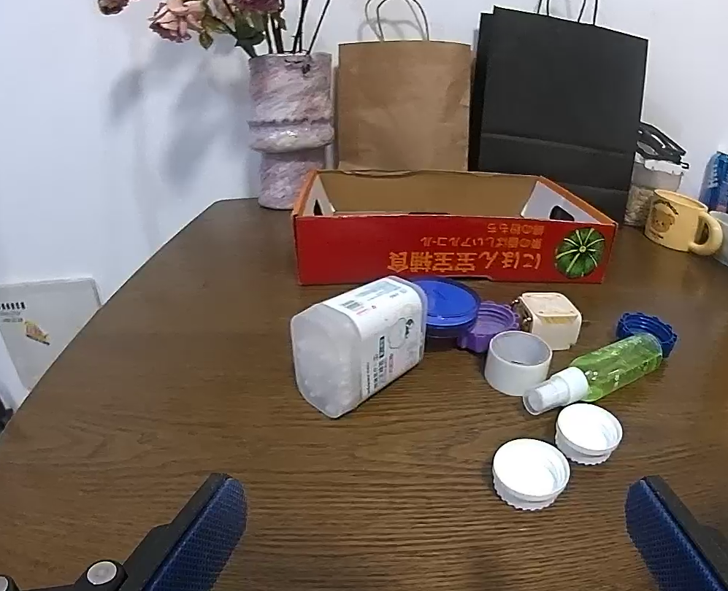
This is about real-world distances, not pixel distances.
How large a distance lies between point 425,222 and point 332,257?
0.09 m

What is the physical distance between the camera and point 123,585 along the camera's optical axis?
0.196ft

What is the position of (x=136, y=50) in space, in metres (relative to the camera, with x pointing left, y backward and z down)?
(0.429, -0.658, -0.451)

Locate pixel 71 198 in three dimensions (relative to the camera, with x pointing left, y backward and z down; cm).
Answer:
(61.7, -78.4, -21.5)

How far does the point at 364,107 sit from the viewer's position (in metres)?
0.66

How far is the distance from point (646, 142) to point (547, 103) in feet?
0.61

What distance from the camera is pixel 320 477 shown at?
22.8 centimetres

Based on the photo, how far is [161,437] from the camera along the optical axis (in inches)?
10.05

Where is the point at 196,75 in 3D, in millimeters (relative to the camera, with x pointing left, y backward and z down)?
(304, -684, -387)

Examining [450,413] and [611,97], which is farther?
[611,97]

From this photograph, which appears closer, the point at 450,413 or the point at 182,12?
the point at 450,413

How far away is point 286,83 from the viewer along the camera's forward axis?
57.6 cm

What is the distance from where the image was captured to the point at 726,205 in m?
0.66

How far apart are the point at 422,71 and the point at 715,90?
1.900 ft

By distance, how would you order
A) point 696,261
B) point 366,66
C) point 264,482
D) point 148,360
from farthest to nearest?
point 366,66
point 696,261
point 148,360
point 264,482

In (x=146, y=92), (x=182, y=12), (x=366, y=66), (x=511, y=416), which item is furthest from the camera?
(x=146, y=92)

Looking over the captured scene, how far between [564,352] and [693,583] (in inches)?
11.38

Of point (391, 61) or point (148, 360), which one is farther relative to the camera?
point (391, 61)

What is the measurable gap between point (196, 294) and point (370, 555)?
0.32m

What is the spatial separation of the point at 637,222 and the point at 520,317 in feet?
1.56

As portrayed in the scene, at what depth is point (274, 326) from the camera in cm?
37.2

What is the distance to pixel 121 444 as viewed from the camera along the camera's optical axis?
248mm

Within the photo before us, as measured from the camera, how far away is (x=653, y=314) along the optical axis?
384 mm
